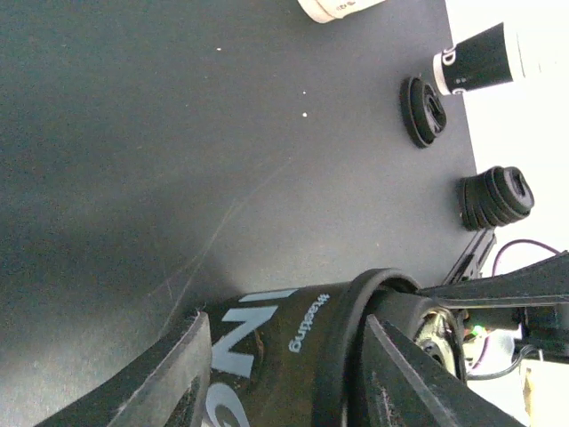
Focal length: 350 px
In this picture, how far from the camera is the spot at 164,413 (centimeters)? 6.7
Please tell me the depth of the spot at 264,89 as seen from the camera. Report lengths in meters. 0.227
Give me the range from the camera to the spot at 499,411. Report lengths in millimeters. 52
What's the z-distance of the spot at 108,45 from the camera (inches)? 6.0
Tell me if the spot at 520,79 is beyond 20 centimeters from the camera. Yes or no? yes
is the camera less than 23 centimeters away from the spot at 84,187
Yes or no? yes
